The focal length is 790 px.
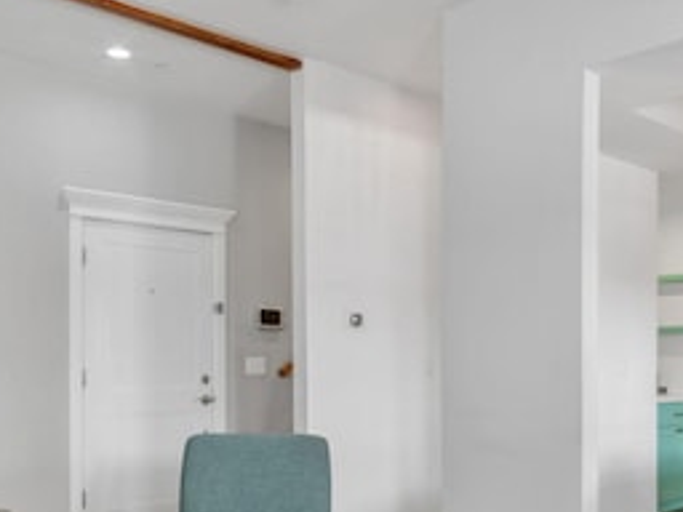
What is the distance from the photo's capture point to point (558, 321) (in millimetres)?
3370

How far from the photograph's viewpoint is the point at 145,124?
206 inches

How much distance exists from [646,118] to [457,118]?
1.08 metres

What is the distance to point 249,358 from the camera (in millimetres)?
5454

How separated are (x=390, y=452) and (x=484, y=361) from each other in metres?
1.34

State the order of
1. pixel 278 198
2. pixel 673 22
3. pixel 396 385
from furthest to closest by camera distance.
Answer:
pixel 278 198
pixel 396 385
pixel 673 22

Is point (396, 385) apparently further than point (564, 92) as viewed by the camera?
Yes

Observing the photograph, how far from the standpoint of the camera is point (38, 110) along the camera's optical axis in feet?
15.7

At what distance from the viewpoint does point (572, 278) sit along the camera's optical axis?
3351 mm

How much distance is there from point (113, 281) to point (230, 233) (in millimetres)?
909

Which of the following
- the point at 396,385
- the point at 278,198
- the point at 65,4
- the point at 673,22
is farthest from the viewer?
the point at 278,198

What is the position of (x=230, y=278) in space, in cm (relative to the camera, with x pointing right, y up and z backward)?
(-75, -18, -545)

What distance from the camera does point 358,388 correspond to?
4.61m

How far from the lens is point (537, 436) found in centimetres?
338

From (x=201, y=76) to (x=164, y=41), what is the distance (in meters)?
0.50

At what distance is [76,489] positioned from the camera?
15.1 feet

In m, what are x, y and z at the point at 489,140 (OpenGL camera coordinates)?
(0.69, 0.51, -3.75)

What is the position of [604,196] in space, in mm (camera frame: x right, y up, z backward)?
(1637, 352, -4992)

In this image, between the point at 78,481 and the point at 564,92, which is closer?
the point at 564,92

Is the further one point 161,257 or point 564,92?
point 161,257

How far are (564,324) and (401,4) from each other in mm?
1739

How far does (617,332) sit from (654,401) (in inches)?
25.2

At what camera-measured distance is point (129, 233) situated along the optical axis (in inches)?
200
